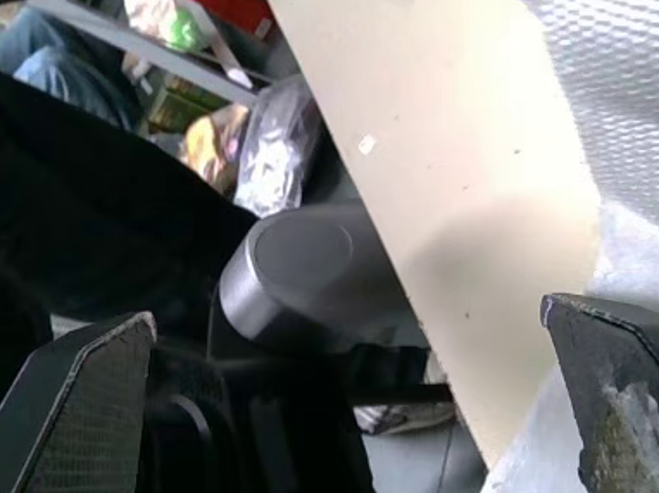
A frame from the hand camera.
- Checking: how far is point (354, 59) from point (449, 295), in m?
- 0.090 m
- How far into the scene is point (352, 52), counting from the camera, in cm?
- 21.2 cm
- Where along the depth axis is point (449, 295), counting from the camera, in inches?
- 6.1 in
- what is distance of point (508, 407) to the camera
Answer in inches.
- 5.2 in
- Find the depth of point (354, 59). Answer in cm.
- 21.0 cm
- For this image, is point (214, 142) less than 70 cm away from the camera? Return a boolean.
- False
